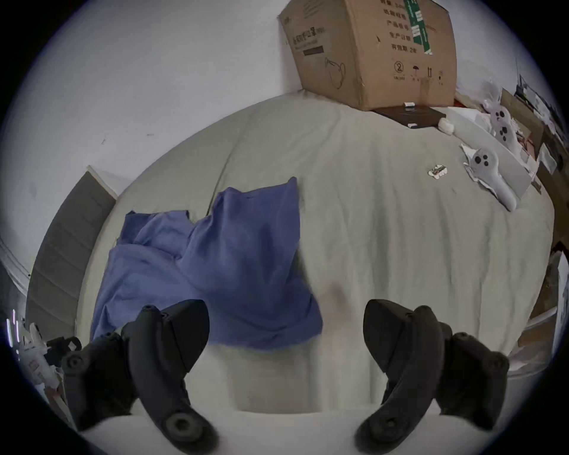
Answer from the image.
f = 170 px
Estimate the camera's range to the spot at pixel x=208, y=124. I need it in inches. 31.2 inches.
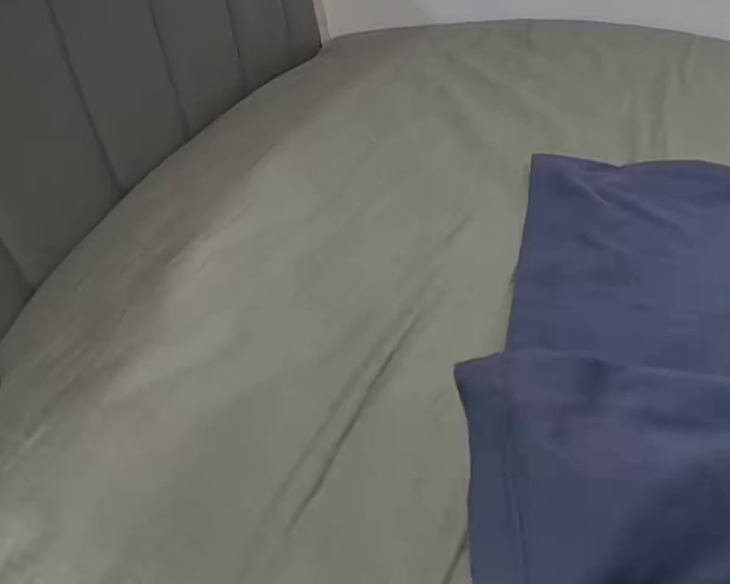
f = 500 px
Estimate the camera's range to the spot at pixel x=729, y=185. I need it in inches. 12.1 inches.
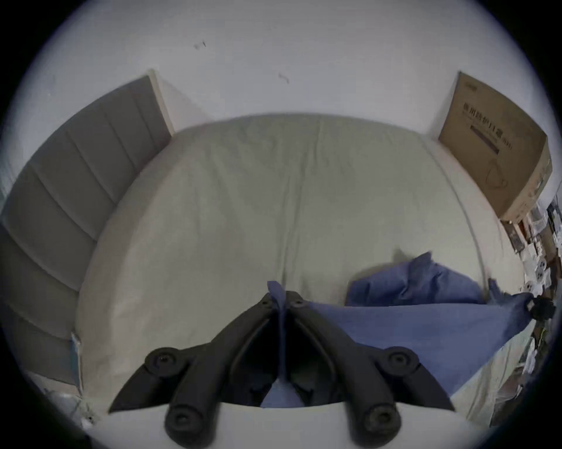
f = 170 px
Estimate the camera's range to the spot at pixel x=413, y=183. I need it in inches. 14.1 inches.
